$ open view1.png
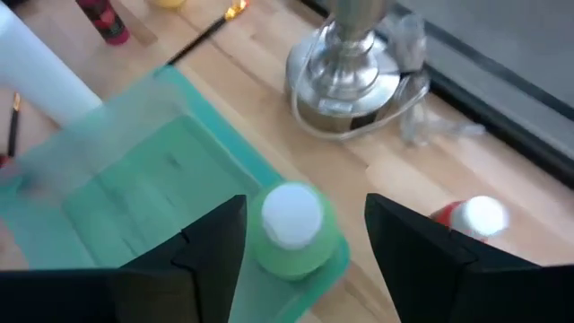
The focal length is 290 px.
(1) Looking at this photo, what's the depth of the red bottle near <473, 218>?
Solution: The depth is 0.19 m.
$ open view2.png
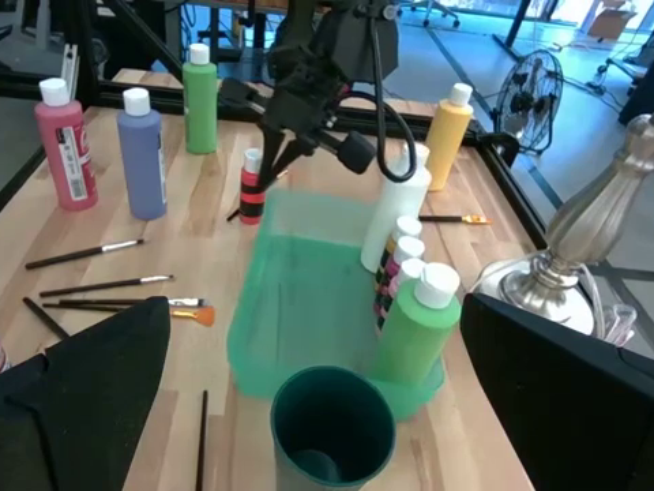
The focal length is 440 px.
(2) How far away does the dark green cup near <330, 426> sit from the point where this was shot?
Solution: Maybe 0.35 m.
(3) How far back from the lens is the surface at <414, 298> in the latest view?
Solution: Estimated at 0.34 m.
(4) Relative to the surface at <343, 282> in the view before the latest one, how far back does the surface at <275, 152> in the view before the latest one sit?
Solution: 0.05 m, approximately.
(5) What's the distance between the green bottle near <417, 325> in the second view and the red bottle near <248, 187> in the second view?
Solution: Just about 0.30 m.
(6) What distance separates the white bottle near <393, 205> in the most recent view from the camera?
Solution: About 0.48 m.
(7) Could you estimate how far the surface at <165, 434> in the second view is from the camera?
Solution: Somewhere near 0.36 m.
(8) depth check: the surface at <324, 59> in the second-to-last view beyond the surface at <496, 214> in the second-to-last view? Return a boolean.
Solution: true
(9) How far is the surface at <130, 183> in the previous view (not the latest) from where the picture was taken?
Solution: The camera is 0.31 m from the surface at <130, 183> in the previous view (not the latest).
